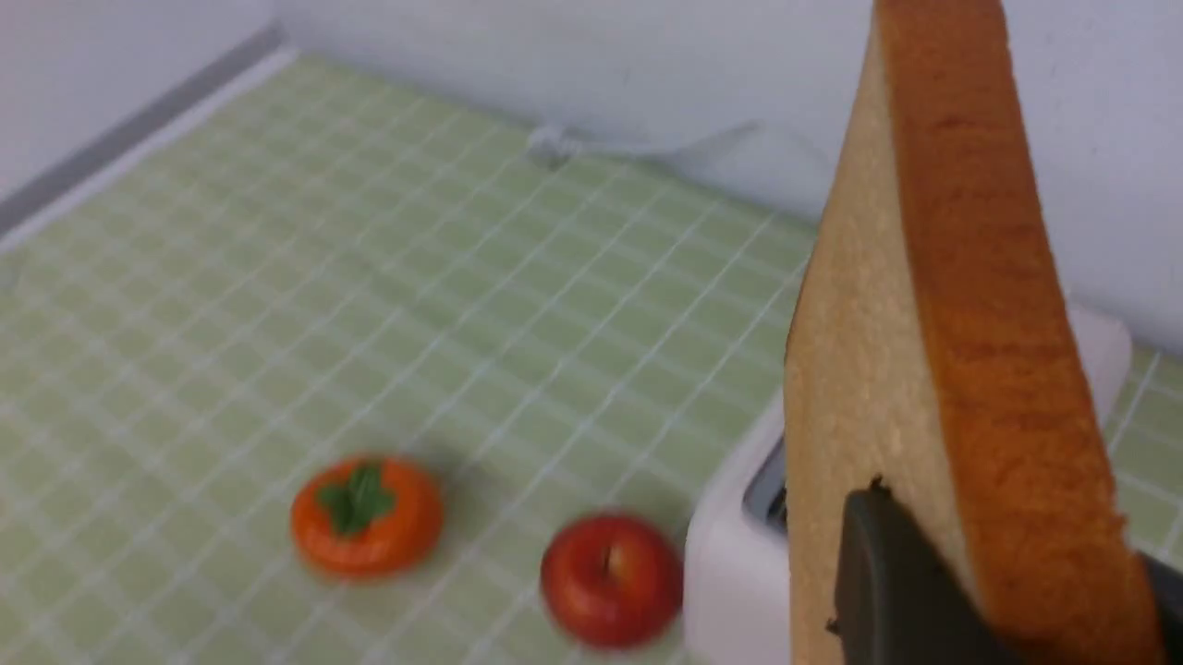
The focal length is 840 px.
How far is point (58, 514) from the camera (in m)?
0.620
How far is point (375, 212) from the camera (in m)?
0.792
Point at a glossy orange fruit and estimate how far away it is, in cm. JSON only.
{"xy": [367, 509], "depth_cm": 50.6}
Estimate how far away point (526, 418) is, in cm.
60.8
